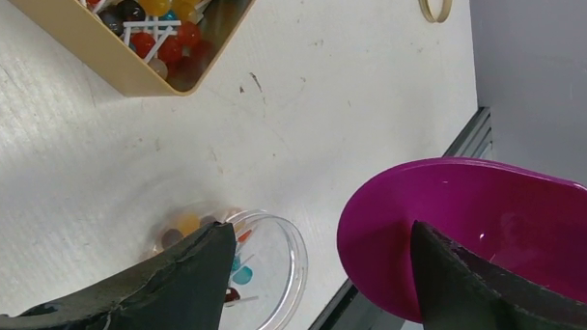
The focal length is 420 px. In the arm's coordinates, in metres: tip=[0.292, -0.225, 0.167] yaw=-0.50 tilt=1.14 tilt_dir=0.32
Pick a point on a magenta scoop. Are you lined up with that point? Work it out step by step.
Magenta scoop: at (523, 216)
Where the gripper would land, going straight down: (319, 231)
Offset right in the image ≈ 0.045 m
Offset up in the image ≈ 0.004 m
Image right, in the arm's axes = (cos(yaw), sin(yaw)) = (cos(-0.50), sin(-0.50)) = (0.878, -0.479)
Image up, in the arm's axes = (-sin(yaw), cos(yaw)) = (0.479, 0.878)
Move = offset right × image right + offset up × image up = 0.045 × (0.878, -0.479) + 0.004 × (0.479, 0.878) = (0.041, -0.018) m
New position = tip + move = (0.292, -0.225) + (0.041, -0.018) = (0.333, -0.243) m
Distance to move = √(0.041² + (-0.018)²) = 0.045 m
Lined up (within 0.02 m)? 0.045 ≥ 0.02, so no
